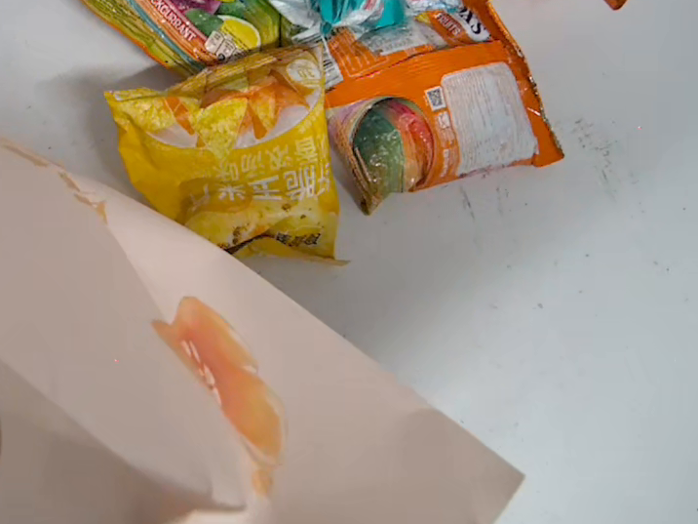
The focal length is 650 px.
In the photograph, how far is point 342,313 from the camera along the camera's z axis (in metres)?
0.40

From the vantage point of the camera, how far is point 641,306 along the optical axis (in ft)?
1.58

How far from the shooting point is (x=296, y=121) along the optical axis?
1.142 ft

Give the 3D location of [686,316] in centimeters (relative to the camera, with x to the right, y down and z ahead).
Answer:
(19.0, 2.8, 49.2)

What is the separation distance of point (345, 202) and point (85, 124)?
6.41 inches

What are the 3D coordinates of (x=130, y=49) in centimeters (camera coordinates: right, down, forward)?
(-13.1, -12.3, 38.4)

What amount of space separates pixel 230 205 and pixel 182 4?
0.12 meters

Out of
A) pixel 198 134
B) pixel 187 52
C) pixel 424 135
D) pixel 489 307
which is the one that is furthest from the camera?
pixel 489 307

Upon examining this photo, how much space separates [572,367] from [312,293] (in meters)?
0.16

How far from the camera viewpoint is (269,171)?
352 mm

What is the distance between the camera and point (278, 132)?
13.69 inches

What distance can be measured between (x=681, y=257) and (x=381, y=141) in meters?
0.21

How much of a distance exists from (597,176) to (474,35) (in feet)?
0.38

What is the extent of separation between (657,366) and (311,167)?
24.6 centimetres

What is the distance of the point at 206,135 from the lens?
34.0 centimetres

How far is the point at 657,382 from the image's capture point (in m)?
0.47

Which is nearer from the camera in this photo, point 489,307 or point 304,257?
point 304,257

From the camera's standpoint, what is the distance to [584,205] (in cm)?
48.3

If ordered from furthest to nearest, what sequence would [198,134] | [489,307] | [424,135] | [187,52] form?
[489,307]
[424,135]
[187,52]
[198,134]

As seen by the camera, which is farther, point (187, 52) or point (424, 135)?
point (424, 135)

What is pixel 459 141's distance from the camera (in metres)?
0.41

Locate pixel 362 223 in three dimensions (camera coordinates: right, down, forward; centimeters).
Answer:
(0.5, -2.2, 41.9)
